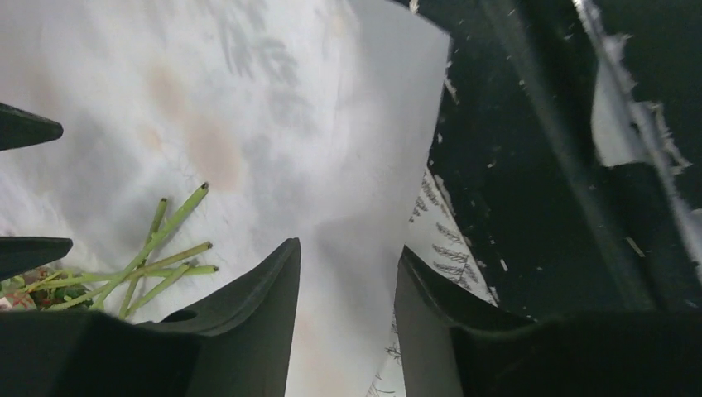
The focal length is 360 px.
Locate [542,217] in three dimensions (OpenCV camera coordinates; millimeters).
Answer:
(62, 5, 116)

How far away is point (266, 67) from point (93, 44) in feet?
0.458

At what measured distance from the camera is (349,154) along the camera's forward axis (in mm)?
147

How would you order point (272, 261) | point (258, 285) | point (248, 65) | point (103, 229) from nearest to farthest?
point (258, 285) → point (272, 261) → point (248, 65) → point (103, 229)

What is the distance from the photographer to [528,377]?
43 mm

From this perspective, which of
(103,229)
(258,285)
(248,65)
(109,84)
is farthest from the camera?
(103,229)

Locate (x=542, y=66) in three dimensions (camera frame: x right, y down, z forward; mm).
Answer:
(54, -39, 101)

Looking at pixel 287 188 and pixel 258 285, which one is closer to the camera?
pixel 258 285

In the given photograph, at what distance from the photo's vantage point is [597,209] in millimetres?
107

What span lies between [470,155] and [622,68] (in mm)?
46

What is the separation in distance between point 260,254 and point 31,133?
151 millimetres

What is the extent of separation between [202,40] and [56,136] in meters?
0.123

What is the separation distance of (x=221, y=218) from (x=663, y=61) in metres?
0.202

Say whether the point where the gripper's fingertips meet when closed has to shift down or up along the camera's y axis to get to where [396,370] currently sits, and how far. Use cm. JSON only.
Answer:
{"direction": "down", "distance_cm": 6.7}

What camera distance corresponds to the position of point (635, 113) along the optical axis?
92 millimetres

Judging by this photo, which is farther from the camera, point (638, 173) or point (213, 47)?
point (213, 47)

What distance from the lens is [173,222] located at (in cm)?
22.7

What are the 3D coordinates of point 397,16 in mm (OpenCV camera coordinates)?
(15, -61, 117)

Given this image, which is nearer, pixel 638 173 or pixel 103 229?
pixel 638 173

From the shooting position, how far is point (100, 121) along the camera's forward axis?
0.242m

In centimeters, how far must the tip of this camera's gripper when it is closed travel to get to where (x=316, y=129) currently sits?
5.1

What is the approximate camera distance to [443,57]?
11.4cm

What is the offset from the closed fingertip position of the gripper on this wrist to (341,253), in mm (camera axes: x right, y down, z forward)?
(-3, 6, 20)

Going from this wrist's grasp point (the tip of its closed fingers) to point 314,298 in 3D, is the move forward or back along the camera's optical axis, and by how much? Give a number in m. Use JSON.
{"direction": "forward", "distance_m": 0.043}

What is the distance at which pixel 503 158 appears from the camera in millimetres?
115

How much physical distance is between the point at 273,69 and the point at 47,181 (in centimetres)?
31.2

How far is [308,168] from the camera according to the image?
161 millimetres
